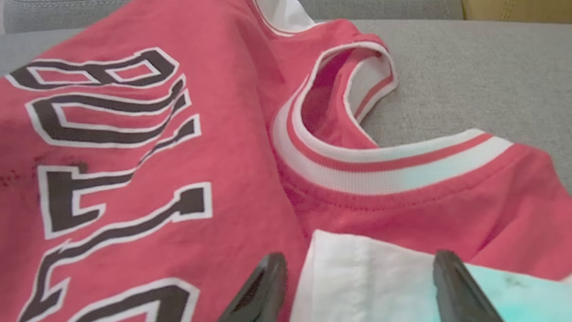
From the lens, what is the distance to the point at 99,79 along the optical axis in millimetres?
162

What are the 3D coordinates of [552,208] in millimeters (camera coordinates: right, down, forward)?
(98, 16, 121)

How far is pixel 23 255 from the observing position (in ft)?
0.39

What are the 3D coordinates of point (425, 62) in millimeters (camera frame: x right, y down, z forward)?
(85, -61, 226)

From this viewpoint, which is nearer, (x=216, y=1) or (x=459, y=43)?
(x=216, y=1)

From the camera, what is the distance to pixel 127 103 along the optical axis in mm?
152

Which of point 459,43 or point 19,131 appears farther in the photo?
point 459,43

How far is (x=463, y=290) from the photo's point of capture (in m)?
0.08

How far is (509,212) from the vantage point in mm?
120

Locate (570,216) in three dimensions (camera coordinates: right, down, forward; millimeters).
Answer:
(105, 19, 119)

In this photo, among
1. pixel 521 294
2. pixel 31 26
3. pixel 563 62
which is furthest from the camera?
pixel 31 26

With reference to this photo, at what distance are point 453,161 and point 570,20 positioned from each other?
0.40 metres

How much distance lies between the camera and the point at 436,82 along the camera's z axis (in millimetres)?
208

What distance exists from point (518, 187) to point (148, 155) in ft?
0.43

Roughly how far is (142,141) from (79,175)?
0.02m

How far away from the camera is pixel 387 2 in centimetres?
43.8

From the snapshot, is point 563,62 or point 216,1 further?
point 563,62

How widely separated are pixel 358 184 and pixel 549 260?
73 millimetres

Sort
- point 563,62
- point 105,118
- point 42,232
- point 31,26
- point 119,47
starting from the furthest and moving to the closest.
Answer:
1. point 31,26
2. point 563,62
3. point 119,47
4. point 105,118
5. point 42,232

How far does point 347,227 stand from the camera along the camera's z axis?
0.13m

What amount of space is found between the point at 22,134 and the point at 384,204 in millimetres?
120

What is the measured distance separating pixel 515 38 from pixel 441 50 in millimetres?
62

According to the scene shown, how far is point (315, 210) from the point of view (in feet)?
0.45
